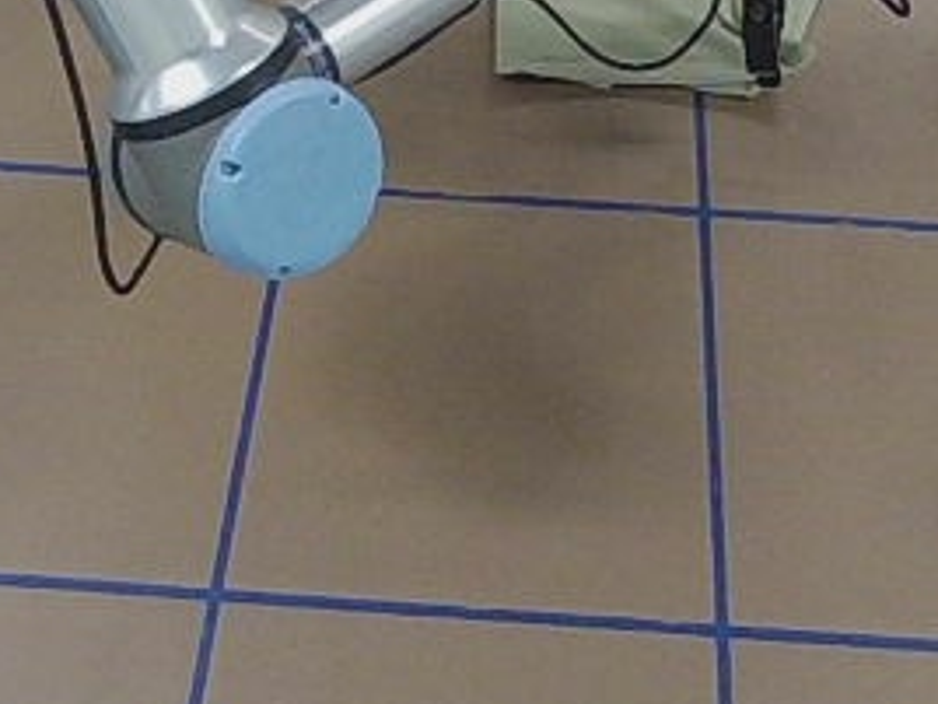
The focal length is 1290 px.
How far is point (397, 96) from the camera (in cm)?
131.0
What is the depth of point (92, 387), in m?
1.122
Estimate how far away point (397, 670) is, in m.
0.984
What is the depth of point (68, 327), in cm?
115.8
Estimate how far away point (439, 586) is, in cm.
102.4
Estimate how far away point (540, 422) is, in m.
1.108
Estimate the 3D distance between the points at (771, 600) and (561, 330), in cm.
28.9
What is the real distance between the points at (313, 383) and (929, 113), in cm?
67.7
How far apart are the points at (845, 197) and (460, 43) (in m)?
0.421
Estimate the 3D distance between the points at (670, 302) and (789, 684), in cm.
34.6
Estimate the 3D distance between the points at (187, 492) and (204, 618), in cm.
10.8
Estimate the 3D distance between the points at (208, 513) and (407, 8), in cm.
44.3
